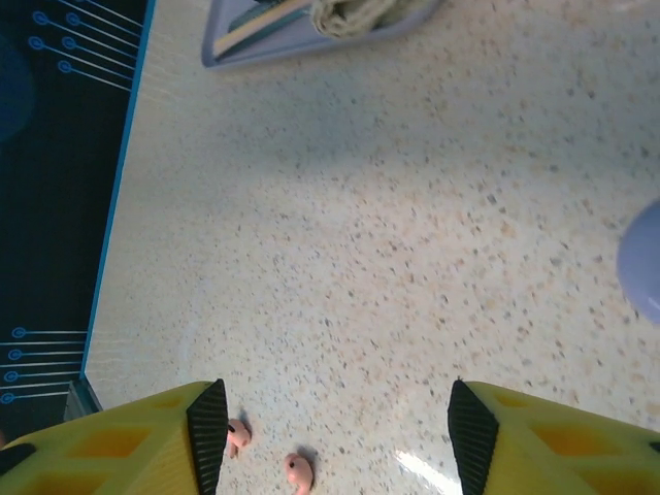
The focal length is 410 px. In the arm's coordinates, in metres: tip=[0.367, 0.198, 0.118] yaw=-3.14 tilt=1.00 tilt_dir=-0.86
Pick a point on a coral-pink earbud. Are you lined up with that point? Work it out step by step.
Coral-pink earbud: at (296, 466)
Where the gripper would land if lowered vertically: (522, 374)
Gap right in the image ≈ -0.136 m
Gap up in the image ≈ -0.059 m
Image right, in the arm's axes = (cos(yaw), sin(yaw)) = (cos(-3.14), sin(-3.14)) = (-1.000, -0.002)
Image up, in the arm's axes = (-sin(yaw), cos(yaw)) = (0.002, -1.000)
Move = gap right × image right + gap up × image up = -0.136 × (-1.000, -0.002) + (-0.059) × (0.002, -1.000) = (0.136, 0.059) m
New position = tip + move = (0.367, 0.198) + (0.136, 0.059) = (0.503, 0.257) m
Length of the move = √(0.136² + 0.059²) = 0.148 m
Lined up (within 0.02 m)? 0.148 ≥ 0.02, so no
